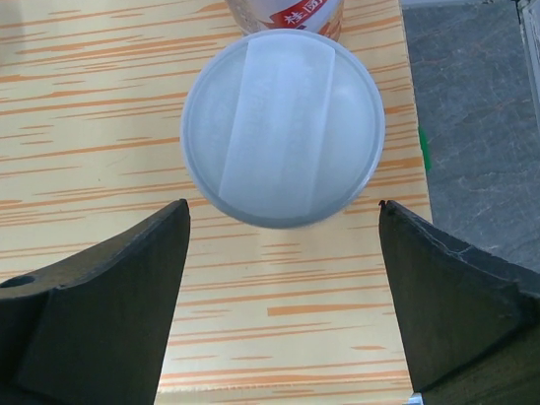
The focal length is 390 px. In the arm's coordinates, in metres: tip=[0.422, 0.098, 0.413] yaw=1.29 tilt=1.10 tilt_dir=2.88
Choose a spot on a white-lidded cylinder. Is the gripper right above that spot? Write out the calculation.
White-lidded cylinder: at (282, 128)
Going straight down, the gripper lands at: (282, 213)
Offset right in the image ~ 0.002 m
Offset up in the image ~ 0.023 m
Image right, in the arm's axes = (cos(yaw), sin(yaw)) = (cos(1.29), sin(1.29)) = (0.277, 0.961)
Image up, in the arm's axes = (-sin(yaw), cos(yaw)) = (-0.961, 0.277)
Move = offset right * image right + offset up * image up = 0.002 * (0.277, 0.961) + 0.023 * (-0.961, 0.277) = (-0.022, 0.008) m
New position = tip + move = (0.422, 0.098) + (-0.022, 0.008) = (0.400, 0.106) m
Length of the move = sqrt((-0.022)**2 + 0.008**2) = 0.023 m
Lined up (within 0.02 m)? 0.023 >= 0.02, so no
